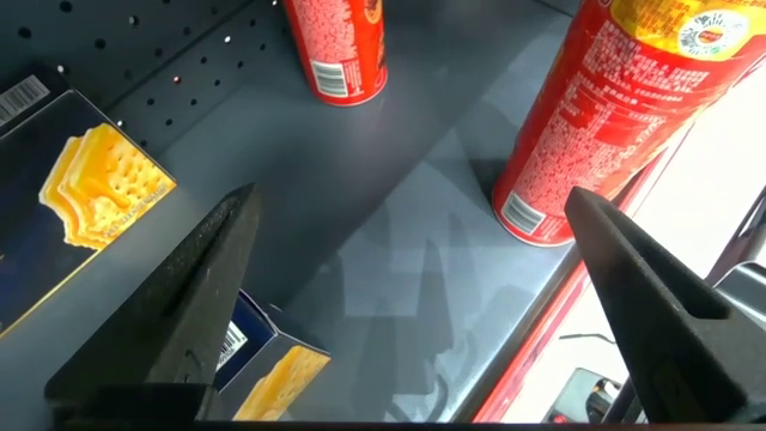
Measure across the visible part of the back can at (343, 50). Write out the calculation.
True size ≈ 6.3 cm
Edge pixels: (298, 54), (384, 48)
Size in pixels = √((384 - 298)² + (54 - 48)²) = 86 px
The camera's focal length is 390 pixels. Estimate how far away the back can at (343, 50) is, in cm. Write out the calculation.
Distance from the camera = focal length · true size / size in pixels = 390 · 6.3 / 86 = 28.6 cm
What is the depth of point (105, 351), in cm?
6.8
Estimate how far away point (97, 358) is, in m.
0.067
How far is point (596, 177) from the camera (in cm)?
18.5
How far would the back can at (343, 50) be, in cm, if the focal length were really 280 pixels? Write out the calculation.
Distance from the camera = focal length · true size / size in pixels = 280 · 6.3 / 86 = 20.5 cm
